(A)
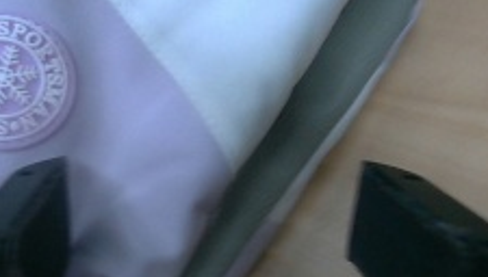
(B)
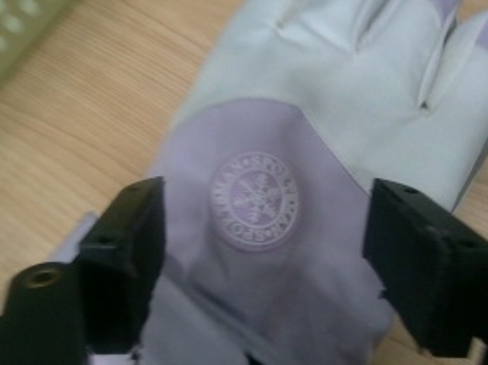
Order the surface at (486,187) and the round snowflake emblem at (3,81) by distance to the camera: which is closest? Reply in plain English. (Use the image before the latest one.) Closer: the round snowflake emblem at (3,81)
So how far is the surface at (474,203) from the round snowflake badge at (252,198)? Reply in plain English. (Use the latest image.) Roughly 13.1 cm.
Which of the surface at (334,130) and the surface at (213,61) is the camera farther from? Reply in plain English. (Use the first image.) I'd go with the surface at (334,130).
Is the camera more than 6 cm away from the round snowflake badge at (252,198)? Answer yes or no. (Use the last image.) Yes
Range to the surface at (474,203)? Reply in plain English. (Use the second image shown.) 17.5 cm or so.
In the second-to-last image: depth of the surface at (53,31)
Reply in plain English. The camera is 8.8 cm from the surface at (53,31).
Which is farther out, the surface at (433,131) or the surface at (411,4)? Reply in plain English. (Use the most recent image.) That would be the surface at (411,4).
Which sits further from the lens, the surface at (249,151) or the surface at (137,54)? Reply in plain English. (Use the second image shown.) I'd go with the surface at (137,54).
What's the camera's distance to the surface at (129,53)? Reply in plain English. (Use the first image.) Maybe 9.4 cm.
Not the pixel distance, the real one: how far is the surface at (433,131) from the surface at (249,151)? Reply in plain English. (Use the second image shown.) Looks like 5.7 cm.
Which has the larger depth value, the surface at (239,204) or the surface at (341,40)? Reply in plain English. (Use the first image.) Probably the surface at (341,40).
